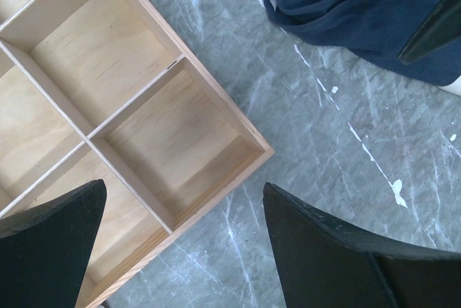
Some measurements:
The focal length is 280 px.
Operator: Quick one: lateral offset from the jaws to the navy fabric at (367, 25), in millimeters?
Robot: Right: 168 millimeters
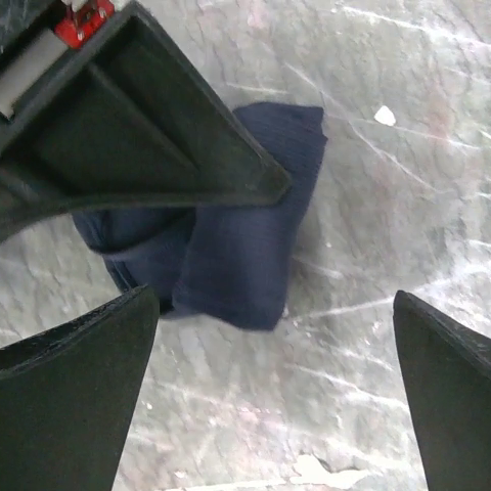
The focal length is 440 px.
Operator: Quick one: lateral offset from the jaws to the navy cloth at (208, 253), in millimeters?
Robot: Left: 27 millimeters
